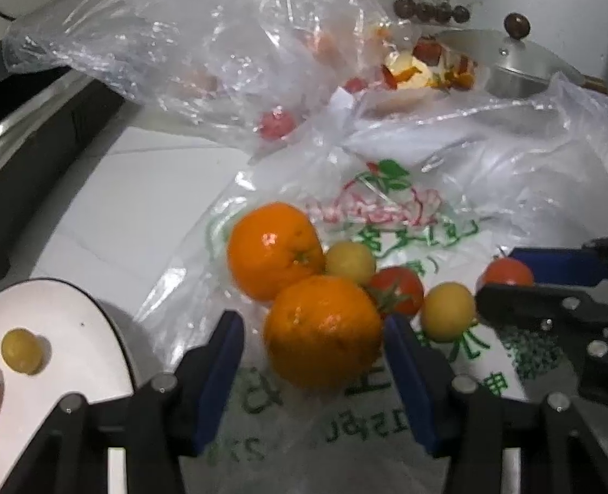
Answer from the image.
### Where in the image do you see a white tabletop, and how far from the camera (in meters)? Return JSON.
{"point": [135, 191], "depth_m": 0.239}

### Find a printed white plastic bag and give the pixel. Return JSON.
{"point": [421, 222]}

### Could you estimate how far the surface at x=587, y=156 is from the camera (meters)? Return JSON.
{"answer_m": 0.125}

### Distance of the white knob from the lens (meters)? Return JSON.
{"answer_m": null}

